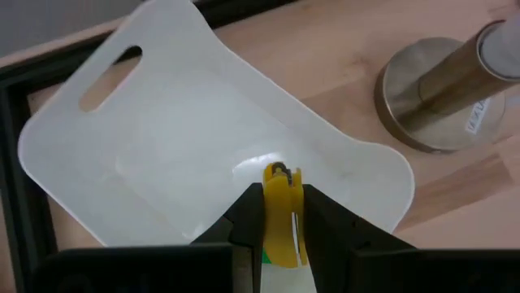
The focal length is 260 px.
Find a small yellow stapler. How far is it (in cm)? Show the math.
Position in the image: (283, 220)
Edges: (285, 165), (285, 266)
Size in pixels = 266 - 165 = 101 px
Physical size ≈ 3.8 cm
Distance from the camera = focal length × physical size / size in pixels = 260 × 3.8 / 101 = 9.8 cm
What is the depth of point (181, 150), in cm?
22.4
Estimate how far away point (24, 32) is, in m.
0.25
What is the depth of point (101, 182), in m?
0.19
